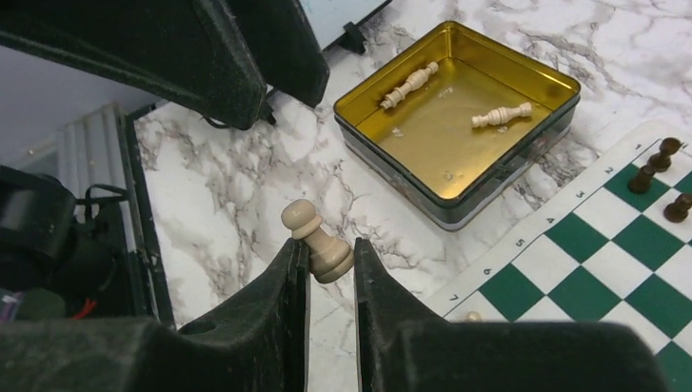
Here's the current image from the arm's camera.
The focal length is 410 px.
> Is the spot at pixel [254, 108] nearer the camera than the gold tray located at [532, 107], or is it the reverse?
spot at pixel [254, 108]
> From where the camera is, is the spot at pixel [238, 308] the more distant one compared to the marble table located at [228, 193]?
No
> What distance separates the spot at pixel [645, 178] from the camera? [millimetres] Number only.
333
